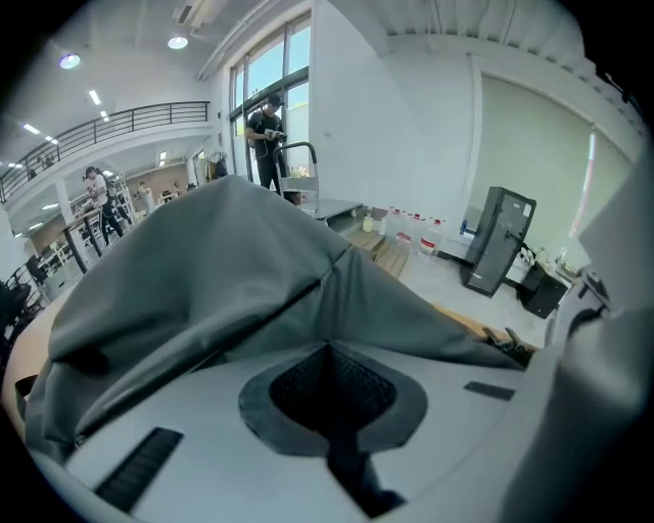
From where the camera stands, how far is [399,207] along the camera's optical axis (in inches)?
76.01

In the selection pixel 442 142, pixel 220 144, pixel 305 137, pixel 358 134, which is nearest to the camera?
pixel 442 142

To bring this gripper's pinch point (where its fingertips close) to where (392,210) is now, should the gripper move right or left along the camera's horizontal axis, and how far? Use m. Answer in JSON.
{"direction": "right", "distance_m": 0.913}

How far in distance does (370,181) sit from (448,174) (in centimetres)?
103.1

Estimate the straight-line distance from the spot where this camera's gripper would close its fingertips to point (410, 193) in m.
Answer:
2.229

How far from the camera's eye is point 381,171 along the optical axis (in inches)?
72.82

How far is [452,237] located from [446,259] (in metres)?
0.315

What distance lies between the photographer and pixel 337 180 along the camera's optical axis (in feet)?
7.446

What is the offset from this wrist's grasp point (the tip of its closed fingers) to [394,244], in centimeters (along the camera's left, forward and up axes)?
(-91.6, 180.2, 31.1)

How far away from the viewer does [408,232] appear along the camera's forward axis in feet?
6.138

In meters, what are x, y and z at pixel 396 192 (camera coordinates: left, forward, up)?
(-0.979, 1.863, 0.974)

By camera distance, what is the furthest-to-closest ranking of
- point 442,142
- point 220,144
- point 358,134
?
1. point 220,144
2. point 358,134
3. point 442,142

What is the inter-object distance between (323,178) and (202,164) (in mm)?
4838

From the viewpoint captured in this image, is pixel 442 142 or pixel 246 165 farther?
pixel 246 165

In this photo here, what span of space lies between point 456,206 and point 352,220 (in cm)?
137.5

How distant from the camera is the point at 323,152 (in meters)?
2.181

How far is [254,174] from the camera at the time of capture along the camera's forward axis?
3.763 meters

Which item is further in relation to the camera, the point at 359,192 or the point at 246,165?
the point at 246,165

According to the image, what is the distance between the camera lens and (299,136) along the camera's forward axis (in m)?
2.524

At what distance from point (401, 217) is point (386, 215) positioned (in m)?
0.198

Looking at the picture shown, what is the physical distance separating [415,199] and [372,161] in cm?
78.9

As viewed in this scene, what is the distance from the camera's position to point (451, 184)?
141.8cm

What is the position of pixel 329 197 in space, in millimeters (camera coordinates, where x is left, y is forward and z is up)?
(-80, 2474, 1126)

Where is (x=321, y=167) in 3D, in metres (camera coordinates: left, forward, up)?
(0.057, 2.316, 1.627)

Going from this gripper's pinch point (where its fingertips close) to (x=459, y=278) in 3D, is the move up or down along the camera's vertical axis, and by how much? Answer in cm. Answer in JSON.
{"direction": "down", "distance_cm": 11.3}

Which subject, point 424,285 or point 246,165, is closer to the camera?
point 424,285

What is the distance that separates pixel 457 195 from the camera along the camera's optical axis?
1.428 m
